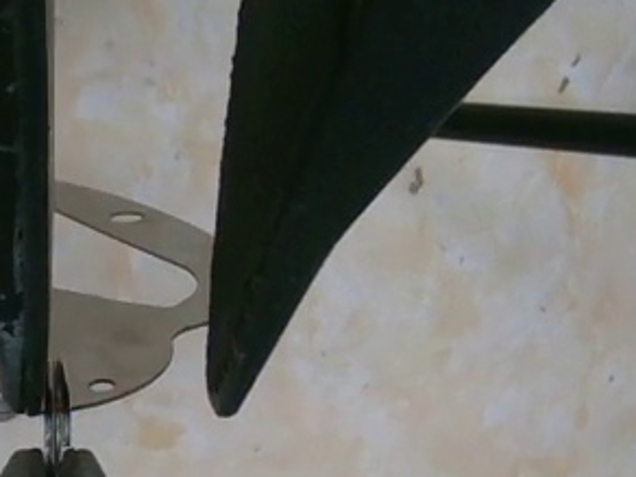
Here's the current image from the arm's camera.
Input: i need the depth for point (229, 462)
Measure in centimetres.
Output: around 39.4 centimeters
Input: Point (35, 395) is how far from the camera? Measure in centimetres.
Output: around 12.0 centimeters
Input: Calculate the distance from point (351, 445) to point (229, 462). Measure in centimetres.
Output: around 5.9 centimeters
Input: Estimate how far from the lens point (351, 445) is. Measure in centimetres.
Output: around 42.4 centimeters
